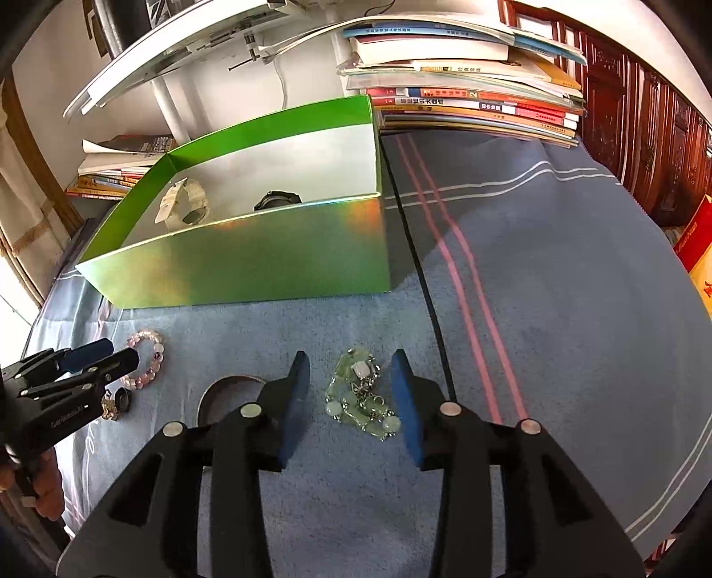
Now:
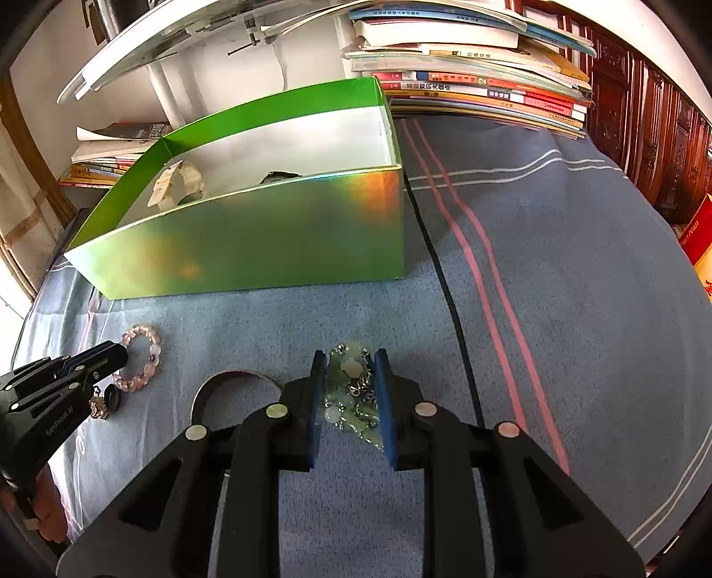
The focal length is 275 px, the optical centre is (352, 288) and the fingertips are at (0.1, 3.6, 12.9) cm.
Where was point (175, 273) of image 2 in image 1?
[182, 287]
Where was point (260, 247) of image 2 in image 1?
[260, 264]
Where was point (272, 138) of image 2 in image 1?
[271, 155]
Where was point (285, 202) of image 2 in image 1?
[282, 226]
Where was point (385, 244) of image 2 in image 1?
[372, 262]
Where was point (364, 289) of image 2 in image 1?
[355, 301]
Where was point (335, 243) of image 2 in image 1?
[328, 261]
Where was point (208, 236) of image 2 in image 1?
[213, 254]
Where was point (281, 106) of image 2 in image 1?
[280, 125]
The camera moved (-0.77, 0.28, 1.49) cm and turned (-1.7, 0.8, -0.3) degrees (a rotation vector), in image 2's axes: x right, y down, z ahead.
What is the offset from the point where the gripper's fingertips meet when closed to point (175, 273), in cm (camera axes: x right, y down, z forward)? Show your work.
In image 1: (182, 287)
Lens distortion: too large to triangulate
Estimated depth ≈ 15.4 cm
Right of the camera ≈ -11.7 cm
Down from the camera ≈ -1.0 cm
Offset = (right, down, depth) − fingertips = (-11.7, -1.0, 15.4) − (0.1, 3.6, 12.9) = (-11.8, -4.6, 2.5) cm
Between the fingers? no
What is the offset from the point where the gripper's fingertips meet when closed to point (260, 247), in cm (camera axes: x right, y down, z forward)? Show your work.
In image 1: (260, 264)
Lens distortion: small
Corrected for the turn = (260, 264) rotated by (1.7, -0.8, 0.3) degrees = (256, 255)
Disparity in y = 255 − 247 = 8 px, too small to triangulate
Estimated depth ≈ 13.5 cm
Right of the camera ≈ -4.7 cm
Down from the camera ≈ -2.1 cm
Offset = (right, down, depth) − fingertips = (-4.7, -2.1, 13.5) − (0.1, 3.6, 12.9) = (-4.8, -5.7, 0.6) cm
Between the fingers? no
